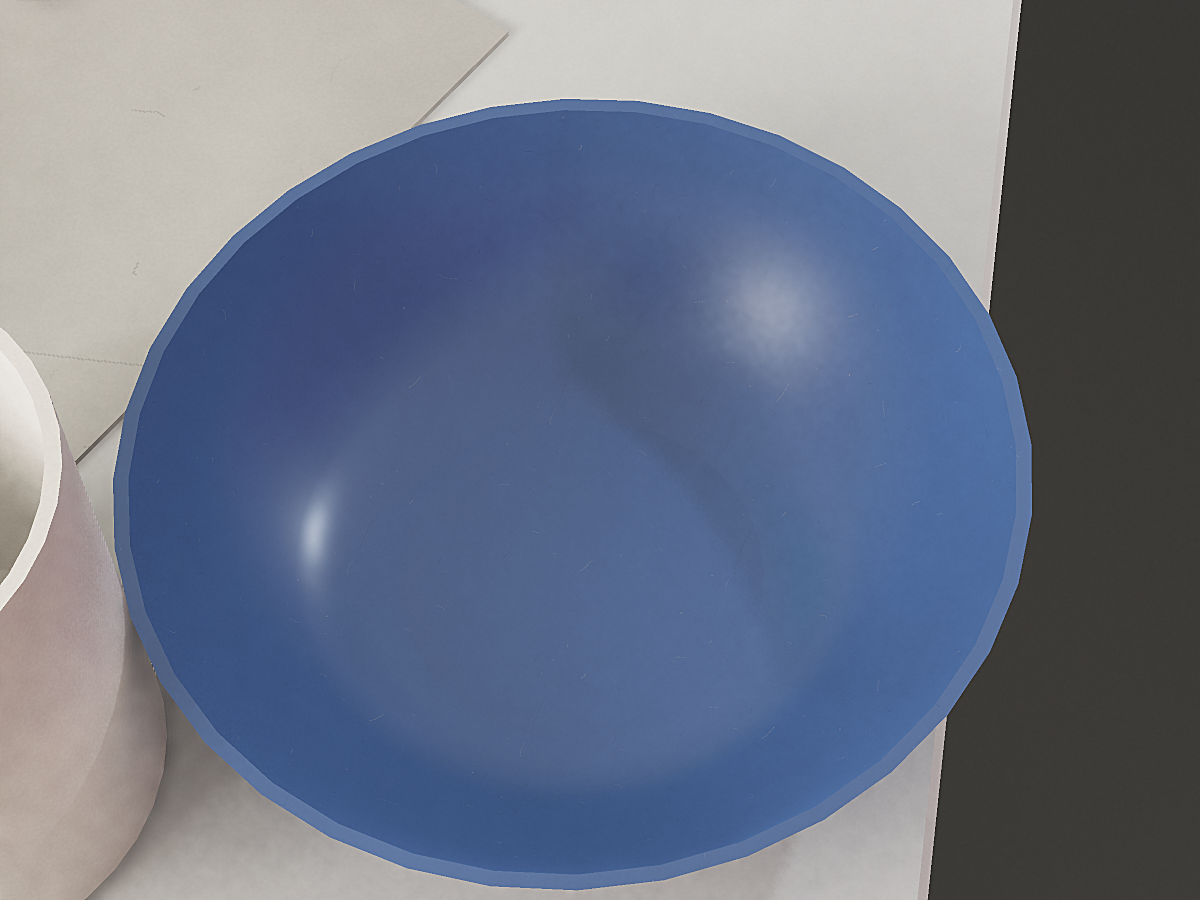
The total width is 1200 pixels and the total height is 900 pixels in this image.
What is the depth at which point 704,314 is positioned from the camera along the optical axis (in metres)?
0.618

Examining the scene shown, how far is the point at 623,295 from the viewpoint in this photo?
0.622 m

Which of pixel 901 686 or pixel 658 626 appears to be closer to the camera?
pixel 901 686

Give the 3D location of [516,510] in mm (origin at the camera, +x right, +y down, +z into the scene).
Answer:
(-18, 13, 609)

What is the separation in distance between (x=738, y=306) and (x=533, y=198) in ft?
0.161

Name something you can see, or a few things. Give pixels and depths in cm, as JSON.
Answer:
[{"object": "bowl", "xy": [572, 494], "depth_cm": 61.0}]

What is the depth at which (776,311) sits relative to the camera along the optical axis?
0.612 meters

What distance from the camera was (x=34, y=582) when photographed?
490 millimetres

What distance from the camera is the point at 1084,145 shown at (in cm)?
140.2

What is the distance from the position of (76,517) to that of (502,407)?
0.445ft

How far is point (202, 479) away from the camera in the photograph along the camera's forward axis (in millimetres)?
585

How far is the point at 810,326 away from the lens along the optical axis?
608mm

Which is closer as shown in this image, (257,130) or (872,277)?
(872,277)

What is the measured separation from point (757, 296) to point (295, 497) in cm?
10.6

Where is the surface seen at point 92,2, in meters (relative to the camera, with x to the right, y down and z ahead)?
(-0.120, -0.106, 0.689)

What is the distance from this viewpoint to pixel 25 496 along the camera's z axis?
0.569 m

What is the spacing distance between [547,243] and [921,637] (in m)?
0.123
